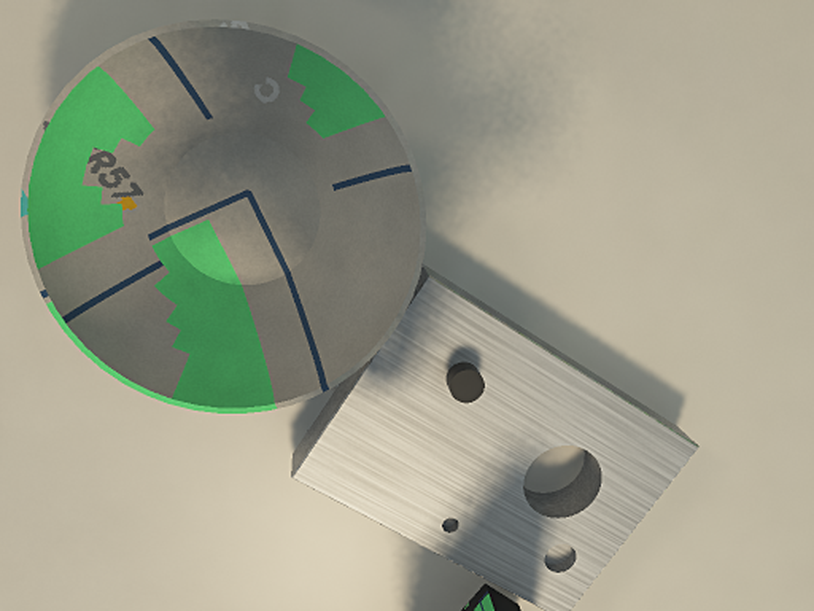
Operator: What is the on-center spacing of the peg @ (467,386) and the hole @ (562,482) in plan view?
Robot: 0.051 metres
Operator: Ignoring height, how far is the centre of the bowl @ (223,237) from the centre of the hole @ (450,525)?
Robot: 0.119 metres
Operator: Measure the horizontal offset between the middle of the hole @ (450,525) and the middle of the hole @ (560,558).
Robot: 0.041 metres
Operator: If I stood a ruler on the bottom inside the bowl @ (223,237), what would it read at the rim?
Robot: 0.034 metres
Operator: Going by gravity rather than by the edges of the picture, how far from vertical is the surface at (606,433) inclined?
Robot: 90 degrees
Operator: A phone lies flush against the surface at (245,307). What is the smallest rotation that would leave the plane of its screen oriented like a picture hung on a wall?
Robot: 44 degrees
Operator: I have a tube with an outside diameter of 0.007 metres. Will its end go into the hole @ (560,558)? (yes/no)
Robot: yes
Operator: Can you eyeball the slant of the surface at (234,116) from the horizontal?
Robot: 45 degrees
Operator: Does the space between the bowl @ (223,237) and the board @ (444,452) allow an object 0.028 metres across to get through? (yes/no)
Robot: no
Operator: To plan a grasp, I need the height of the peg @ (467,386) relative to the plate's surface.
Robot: 0.007 metres
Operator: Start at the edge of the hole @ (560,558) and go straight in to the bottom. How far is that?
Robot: 0.005 metres
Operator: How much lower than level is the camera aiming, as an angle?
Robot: 73 degrees
